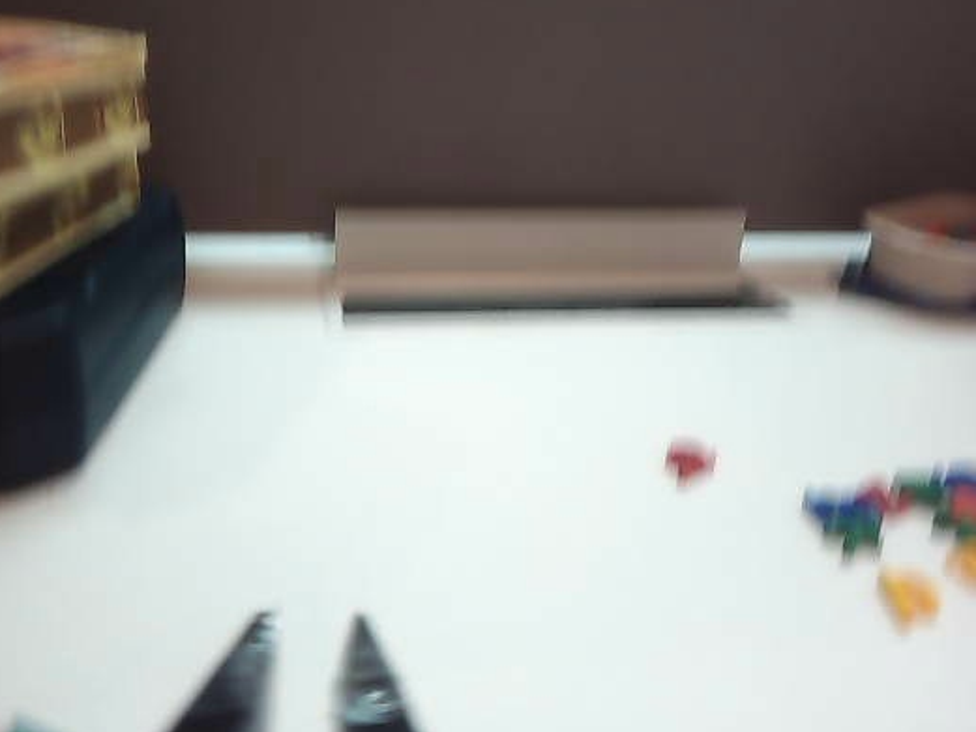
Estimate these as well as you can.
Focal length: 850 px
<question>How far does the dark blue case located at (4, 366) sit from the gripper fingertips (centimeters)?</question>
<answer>About 35.5 centimeters.</answer>
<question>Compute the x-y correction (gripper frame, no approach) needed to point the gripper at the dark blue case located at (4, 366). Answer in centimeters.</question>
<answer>Left 17.7 centimeters; down 14.0 centimeters.</answer>
